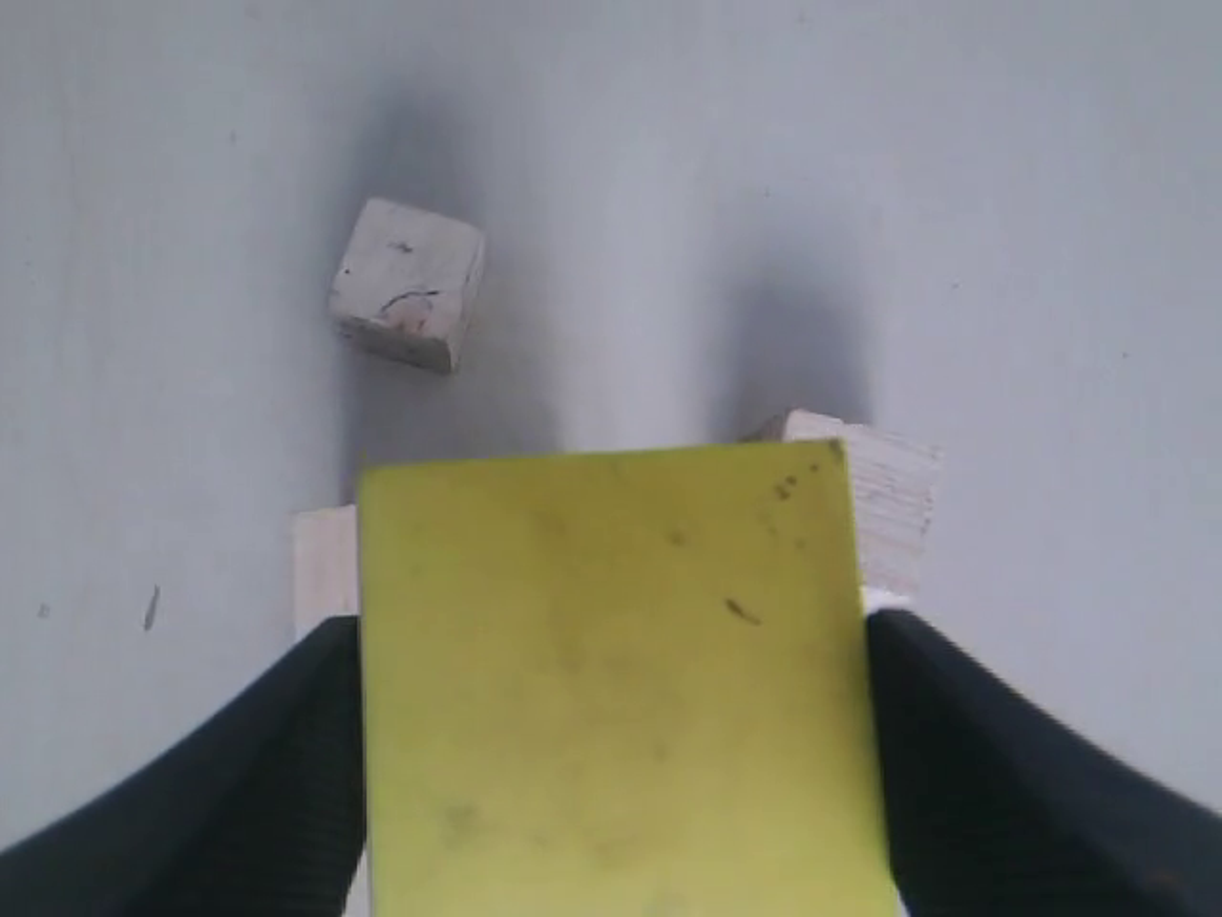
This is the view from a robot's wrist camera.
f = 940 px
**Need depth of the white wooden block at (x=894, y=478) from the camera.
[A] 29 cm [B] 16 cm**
A

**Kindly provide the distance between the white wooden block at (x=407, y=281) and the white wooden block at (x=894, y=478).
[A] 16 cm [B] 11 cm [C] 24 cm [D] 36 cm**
A

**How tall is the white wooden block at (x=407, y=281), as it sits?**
4 cm

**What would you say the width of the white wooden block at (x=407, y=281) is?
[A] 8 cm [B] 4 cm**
B

